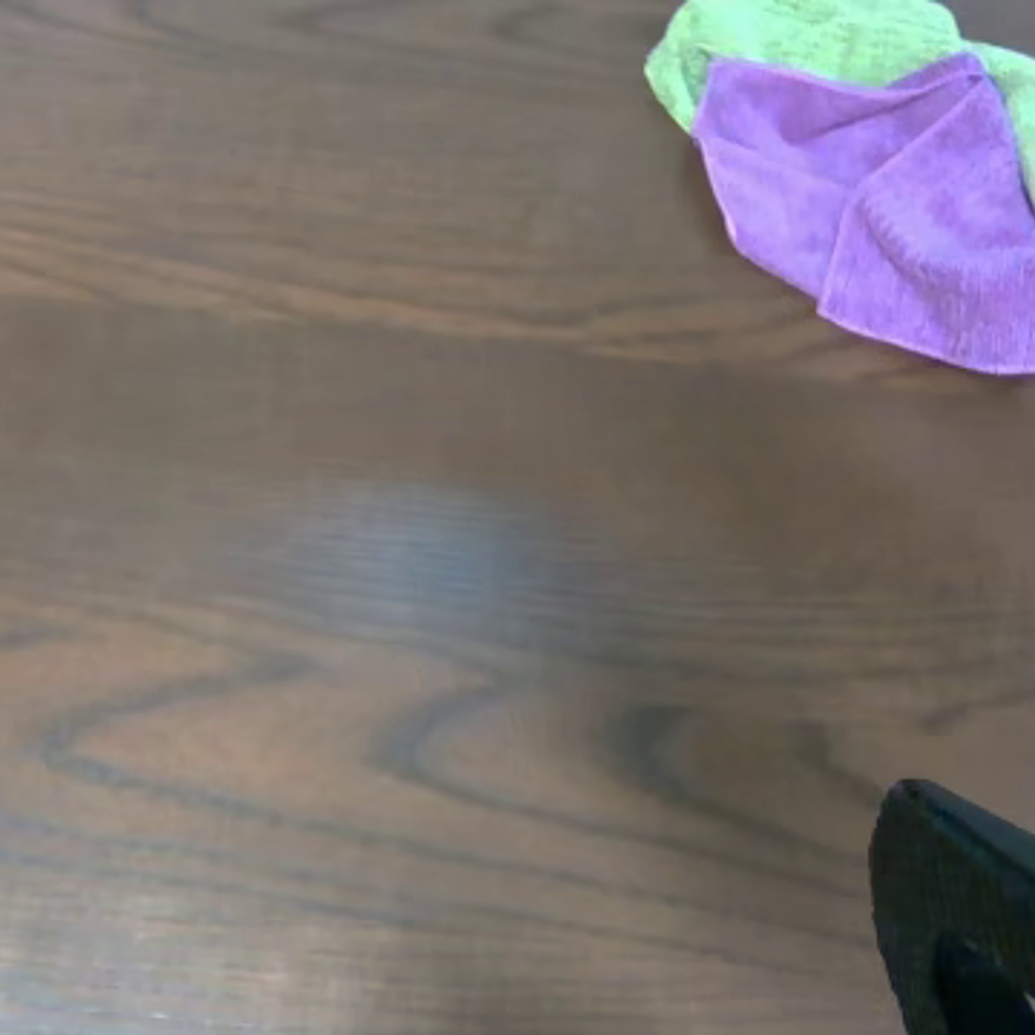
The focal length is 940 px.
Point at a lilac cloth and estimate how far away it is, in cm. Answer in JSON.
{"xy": [863, 176], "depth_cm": 50.8}
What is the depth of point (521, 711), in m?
0.386
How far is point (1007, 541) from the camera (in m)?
0.432
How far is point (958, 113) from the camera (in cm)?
48.4
